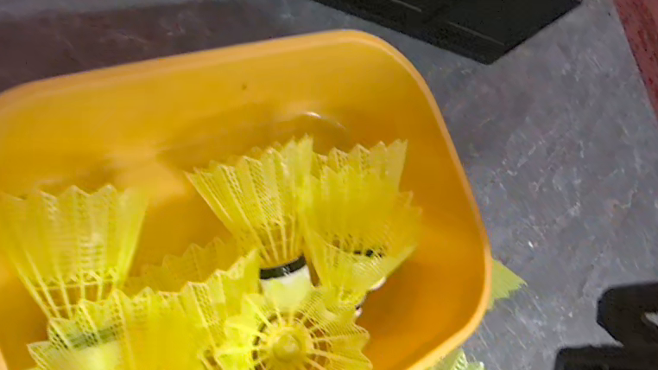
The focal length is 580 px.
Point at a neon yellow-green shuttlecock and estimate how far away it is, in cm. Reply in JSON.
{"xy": [64, 239], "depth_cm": 22.1}
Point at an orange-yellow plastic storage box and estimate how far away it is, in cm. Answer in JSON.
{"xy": [133, 124], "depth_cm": 26.6}
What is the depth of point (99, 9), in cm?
29.8
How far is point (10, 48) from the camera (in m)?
0.270
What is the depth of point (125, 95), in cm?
24.0
